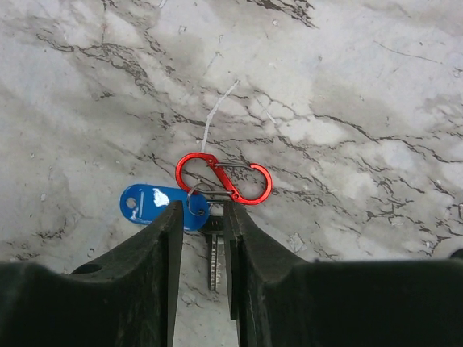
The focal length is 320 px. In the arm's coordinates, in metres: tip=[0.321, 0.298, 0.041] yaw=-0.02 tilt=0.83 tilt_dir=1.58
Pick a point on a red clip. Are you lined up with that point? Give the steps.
Red clip: pixel (217, 166)
Where the gripper would land if it went straight down: (205, 199)
Gap right in the image: about 0.007 m
Gap up in the image: about 0.017 m
Image right, in the arm's axes = (cos(yaw), sin(yaw)) = (cos(-0.02), sin(-0.02)) = (1.000, -0.020)
Image up, in the arm's axes = (-sin(yaw), cos(yaw)) = (0.020, 1.000)
Move = gap right * image right + gap up * image up = 0.007 * (1.000, -0.020) + 0.017 * (0.020, 1.000) = (0.007, 0.017) m
Target = tip + move = (0.321, 0.298) + (0.007, 0.017) = (0.328, 0.315) m
Distance to move = sqrt(0.007^2 + 0.017^2) = 0.018 m
Lined up (within 0.02 m)? 0.018 < 0.02, so yes
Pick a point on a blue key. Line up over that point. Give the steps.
Blue key: pixel (143, 202)
Where the gripper would land if it went straight down: (205, 199)
Gap right in the image: about -0.034 m
Gap up in the image: about -0.002 m
Image right, in the arm's axes = (cos(yaw), sin(yaw)) = (cos(-0.02), sin(-0.02)) = (1.000, -0.020)
Image up, in the arm's axes = (-sin(yaw), cos(yaw)) = (0.020, 1.000)
Move = gap right * image right + gap up * image up = -0.034 * (1.000, -0.020) + (-0.002) * (0.020, 1.000) = (-0.034, -0.001) m
Target = tip + move = (0.321, 0.298) + (-0.034, -0.001) = (0.287, 0.297) m
Distance to move = sqrt((-0.034)^2 + (-0.001)^2) = 0.034 m
Lined up to begin with (within 0.02 m)? 0.034 >= 0.02, so no
